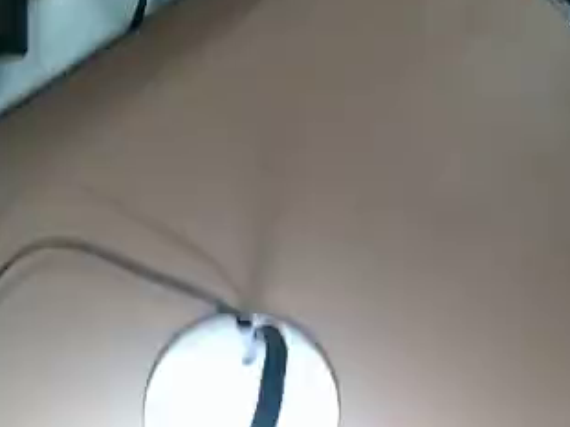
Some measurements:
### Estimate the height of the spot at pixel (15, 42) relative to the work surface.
Its height is 2.9 centimeters.

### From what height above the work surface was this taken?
The camera is at 52.8 centimeters.

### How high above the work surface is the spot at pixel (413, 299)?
It's 0.0 centimeters up.

